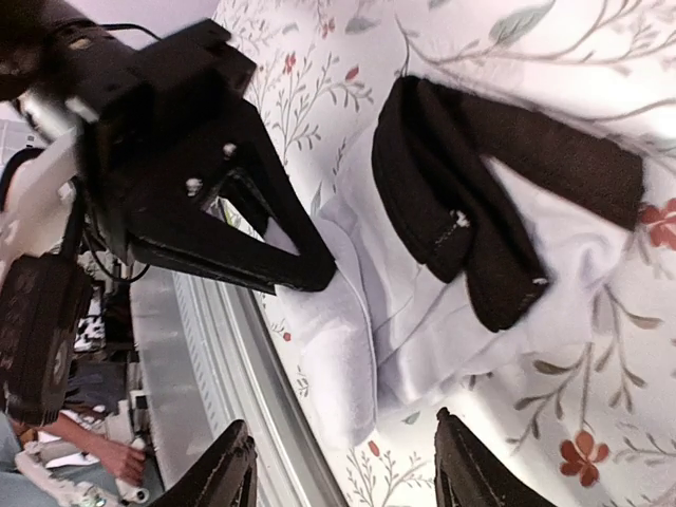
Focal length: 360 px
the spot at pixel 332,93 camera range (centimeters) = 19.3
range to the spot at pixel 623,348 (centimeters) = 7.8
camera-nearest of the spot at pixel 245,416 and the spot at pixel 162,195 = spot at pixel 162,195
farther from lens, the spot at pixel 288,334 or the spot at pixel 164,380 = spot at pixel 164,380
the spot at pixel 162,195 to the spot at pixel 623,348 straight line (centimeters) = 14.7
sensor-to-spot at pixel 167,472 distance (centimeters) = 51.1
